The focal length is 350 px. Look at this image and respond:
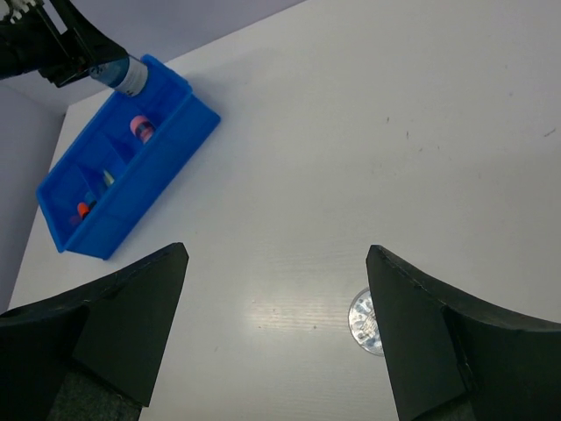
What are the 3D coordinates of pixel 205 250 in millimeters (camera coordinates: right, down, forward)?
(-126, 65, 525)

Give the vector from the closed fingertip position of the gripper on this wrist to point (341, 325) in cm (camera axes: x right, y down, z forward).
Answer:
(6.7, 11.7, 24.6)

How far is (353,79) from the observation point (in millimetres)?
506

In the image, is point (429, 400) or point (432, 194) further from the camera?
point (432, 194)

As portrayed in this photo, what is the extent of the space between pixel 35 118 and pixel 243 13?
62.8 cm

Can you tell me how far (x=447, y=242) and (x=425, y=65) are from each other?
0.804 ft

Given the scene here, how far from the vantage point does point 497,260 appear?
1.135 feet

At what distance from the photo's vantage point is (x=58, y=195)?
673 millimetres

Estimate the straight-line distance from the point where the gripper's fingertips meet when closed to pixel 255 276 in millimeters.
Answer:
332

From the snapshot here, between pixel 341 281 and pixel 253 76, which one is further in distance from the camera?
pixel 253 76

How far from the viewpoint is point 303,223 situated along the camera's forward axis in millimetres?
464

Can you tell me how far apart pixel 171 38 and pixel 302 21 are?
0.28m

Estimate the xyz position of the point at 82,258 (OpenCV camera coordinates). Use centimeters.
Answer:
(-39.6, 9.7, 65.8)

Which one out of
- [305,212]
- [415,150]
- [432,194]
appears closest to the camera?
[432,194]

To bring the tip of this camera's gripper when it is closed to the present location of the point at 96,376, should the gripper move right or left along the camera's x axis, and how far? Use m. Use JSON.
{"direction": "left", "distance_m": 0.040}

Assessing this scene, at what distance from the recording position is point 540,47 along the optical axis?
39.7 centimetres

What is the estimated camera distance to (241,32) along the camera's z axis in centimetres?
67.0

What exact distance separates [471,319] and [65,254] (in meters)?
0.79

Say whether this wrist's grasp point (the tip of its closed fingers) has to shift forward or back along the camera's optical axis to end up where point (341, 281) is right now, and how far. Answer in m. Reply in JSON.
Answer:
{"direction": "forward", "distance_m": 0.264}

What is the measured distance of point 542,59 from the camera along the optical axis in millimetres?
393

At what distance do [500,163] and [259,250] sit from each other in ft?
1.02

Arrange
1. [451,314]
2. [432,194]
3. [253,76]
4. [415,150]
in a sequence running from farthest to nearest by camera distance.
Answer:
[253,76], [415,150], [432,194], [451,314]

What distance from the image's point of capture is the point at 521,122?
14.94 inches

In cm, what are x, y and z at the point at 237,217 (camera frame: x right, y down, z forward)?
(-7.7, 1.4, 51.8)

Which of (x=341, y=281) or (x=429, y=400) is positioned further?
(x=341, y=281)

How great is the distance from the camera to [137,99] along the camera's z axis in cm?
67.2

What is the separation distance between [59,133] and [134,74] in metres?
0.53
